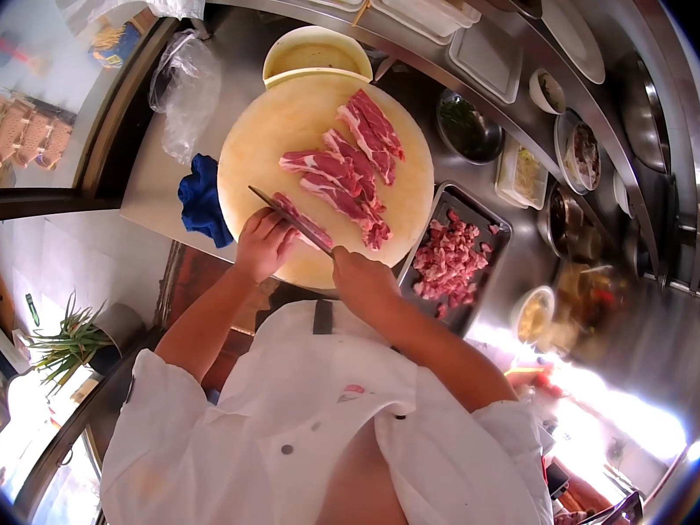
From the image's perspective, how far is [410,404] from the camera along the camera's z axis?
266 mm

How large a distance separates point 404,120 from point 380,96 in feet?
0.252

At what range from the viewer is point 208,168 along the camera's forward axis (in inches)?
19.53

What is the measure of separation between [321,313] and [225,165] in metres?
0.351

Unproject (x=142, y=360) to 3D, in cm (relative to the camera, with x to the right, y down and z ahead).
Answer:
(-26.4, 13.2, 25.3)

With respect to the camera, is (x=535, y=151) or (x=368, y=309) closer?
(x=368, y=309)

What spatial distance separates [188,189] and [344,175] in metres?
0.346

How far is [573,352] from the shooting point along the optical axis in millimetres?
858

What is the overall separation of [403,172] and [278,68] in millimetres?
397

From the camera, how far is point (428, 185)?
580 millimetres

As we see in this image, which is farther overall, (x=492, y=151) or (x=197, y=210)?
(x=492, y=151)

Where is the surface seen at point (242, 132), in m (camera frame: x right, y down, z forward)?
(-0.215, -0.262, 0.465)

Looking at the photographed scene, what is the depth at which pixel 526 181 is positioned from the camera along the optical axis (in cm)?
69.4

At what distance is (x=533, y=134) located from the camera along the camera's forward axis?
442 millimetres

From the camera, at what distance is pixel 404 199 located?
1.880 feet

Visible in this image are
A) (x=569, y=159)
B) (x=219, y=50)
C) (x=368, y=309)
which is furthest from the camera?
(x=219, y=50)

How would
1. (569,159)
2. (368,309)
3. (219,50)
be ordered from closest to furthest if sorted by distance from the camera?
1. (368,309)
2. (569,159)
3. (219,50)

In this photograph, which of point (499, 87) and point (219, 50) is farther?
point (219, 50)

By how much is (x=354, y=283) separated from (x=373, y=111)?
367mm

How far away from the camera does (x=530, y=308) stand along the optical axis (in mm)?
754

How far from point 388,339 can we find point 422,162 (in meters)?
0.399

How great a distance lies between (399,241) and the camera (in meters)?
0.588

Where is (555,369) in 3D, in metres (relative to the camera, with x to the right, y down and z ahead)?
(2.551, 1.351, 2.398)
